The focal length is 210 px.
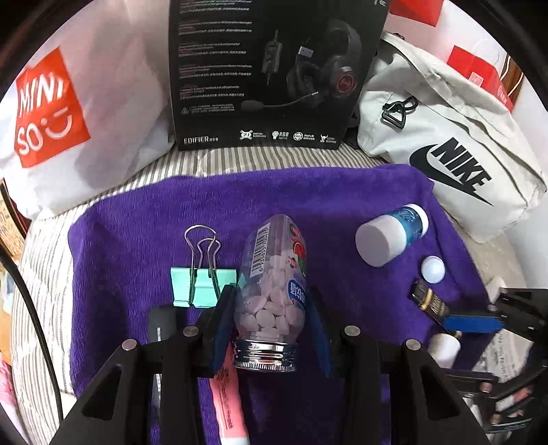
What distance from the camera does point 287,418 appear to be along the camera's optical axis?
9.3cm

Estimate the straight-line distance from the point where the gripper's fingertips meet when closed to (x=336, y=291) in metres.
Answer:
0.050

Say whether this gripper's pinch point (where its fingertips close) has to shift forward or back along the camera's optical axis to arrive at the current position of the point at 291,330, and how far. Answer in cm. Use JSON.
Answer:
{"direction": "back", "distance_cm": 4.1}

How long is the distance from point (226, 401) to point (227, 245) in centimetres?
10.7

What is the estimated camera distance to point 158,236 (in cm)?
14.0

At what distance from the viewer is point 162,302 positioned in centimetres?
12.3

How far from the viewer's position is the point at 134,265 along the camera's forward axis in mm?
129

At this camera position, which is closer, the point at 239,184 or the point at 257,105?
the point at 239,184

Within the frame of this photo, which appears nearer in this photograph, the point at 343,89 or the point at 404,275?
the point at 404,275

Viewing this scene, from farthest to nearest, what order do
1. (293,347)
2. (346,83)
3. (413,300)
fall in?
(346,83), (413,300), (293,347)

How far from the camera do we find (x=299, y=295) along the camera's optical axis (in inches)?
3.93

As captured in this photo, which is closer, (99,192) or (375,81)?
(99,192)

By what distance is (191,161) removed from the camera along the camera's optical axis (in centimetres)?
21.0

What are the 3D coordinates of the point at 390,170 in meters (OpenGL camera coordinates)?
(0.128, 0.072, -0.191)

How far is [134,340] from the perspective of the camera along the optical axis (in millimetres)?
65

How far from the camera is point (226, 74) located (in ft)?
0.498

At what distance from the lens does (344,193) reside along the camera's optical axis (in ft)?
0.595

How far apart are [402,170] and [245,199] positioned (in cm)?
17.5

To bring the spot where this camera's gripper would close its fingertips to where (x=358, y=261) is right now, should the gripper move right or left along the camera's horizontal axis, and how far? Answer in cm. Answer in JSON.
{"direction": "right", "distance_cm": 7.2}

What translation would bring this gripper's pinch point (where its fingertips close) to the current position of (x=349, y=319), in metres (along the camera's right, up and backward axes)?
(0.056, -0.023, -0.003)

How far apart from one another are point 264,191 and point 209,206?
0.144 ft

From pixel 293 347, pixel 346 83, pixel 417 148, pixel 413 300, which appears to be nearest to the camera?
pixel 293 347

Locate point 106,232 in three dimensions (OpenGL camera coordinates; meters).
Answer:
(-0.119, 0.004, -0.119)

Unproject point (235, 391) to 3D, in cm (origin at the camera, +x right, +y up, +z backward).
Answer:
(-2.0, -8.5, -9.2)

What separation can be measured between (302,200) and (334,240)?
0.043m

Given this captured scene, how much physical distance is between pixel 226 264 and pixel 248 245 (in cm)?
3.3

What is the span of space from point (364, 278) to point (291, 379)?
0.307 feet
